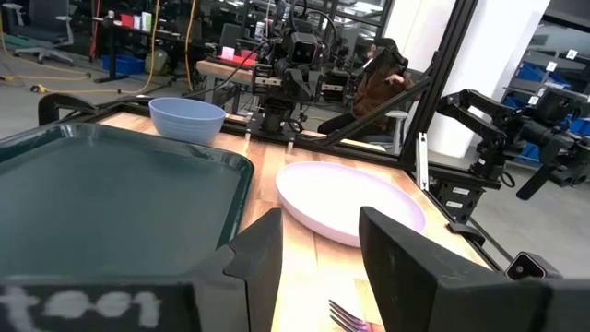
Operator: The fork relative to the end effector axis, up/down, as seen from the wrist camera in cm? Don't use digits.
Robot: Down by nineteen centimetres.
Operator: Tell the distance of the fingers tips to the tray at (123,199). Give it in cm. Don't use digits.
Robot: Thirty-seven centimetres.
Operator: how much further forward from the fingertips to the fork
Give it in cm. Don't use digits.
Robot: Fourteen centimetres.
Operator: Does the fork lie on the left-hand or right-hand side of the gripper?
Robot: Right.
